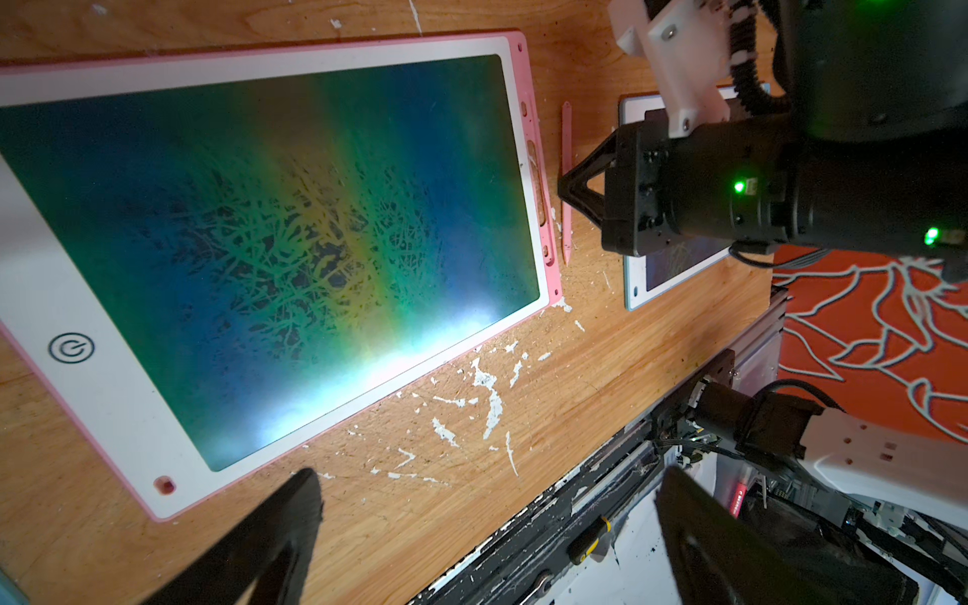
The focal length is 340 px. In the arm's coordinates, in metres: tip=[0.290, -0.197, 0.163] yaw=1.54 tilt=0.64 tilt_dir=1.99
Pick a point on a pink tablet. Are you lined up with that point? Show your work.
Pink tablet: at (274, 225)
Where the gripper would land if it went straight down: (360, 340)
Offset right in the image ≈ -0.039 m
Offset up in the image ≈ 0.066 m
Image right, in the arm's axes = (cos(yaw), sin(yaw)) = (cos(1.54), sin(1.54)) = (0.031, 1.000)
Image up, in the arm's axes = (-sin(yaw), cos(yaw)) = (-1.000, 0.031)
Move = offset right × image right + offset up × image up = -0.039 × (0.031, 1.000) + 0.066 × (-1.000, 0.031) = (-0.067, -0.037) m
Target = tip + move = (0.290, -0.197) + (-0.067, -0.037) = (0.223, -0.234) m
Length of the move = √((-0.067)² + (-0.037)²) = 0.077 m
Lined up (within 0.02 m)? 0.077 ≥ 0.02, so no
